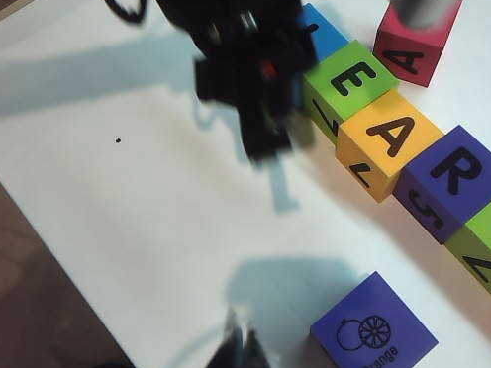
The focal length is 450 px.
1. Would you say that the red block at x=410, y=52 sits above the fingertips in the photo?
Yes.
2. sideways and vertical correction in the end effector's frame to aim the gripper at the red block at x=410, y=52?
9.9 cm to the right and 2.6 cm down.
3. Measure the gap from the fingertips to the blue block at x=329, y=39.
Approx. 28.0 cm.
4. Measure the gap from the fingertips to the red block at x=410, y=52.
Approx. 29.9 cm.
